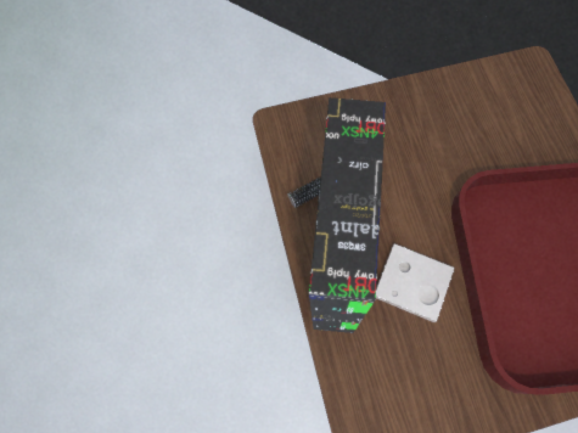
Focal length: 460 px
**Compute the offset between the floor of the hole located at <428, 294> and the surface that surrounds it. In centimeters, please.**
Approximately 0.7 centimeters.

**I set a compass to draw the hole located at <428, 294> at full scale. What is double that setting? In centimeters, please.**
Approximately 2.3 centimeters.

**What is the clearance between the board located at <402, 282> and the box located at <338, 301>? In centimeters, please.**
Approximately 1.9 centimeters.

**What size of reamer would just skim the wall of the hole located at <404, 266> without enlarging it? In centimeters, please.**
Approximately 1.3 centimeters.

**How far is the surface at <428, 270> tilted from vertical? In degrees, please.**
Approximately 90 degrees.

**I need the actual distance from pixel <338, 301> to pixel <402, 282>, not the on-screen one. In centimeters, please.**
Approximately 20.6 centimeters.

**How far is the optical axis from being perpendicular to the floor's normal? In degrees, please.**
Approximately 70 degrees.

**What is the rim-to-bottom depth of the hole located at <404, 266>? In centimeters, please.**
Approximately 0.7 centimeters.

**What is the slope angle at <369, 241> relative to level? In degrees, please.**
Approximately 0 degrees.

